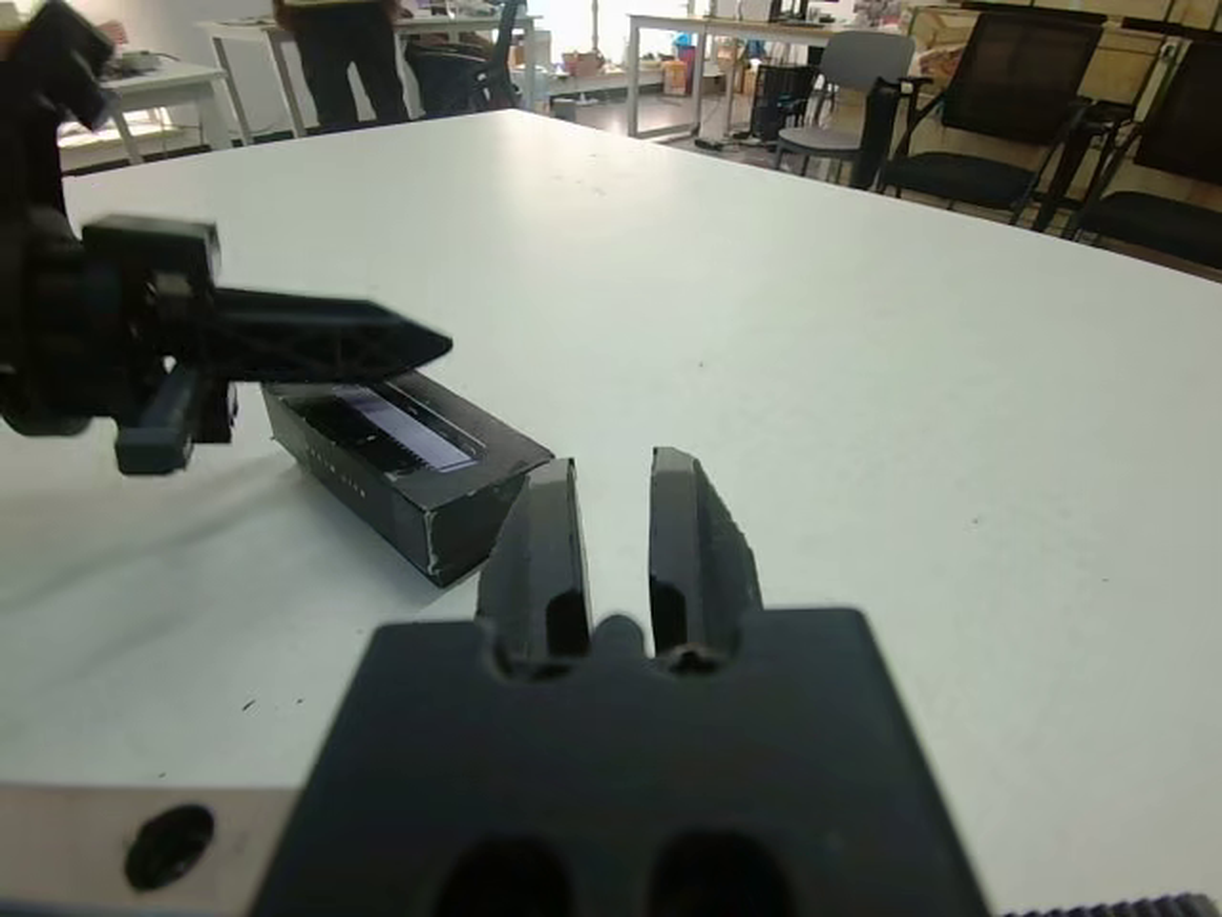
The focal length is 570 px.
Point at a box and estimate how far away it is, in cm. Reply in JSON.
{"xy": [426, 467], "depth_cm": 19.5}
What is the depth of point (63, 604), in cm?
18.7
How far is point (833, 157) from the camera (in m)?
2.143
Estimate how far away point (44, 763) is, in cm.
14.8
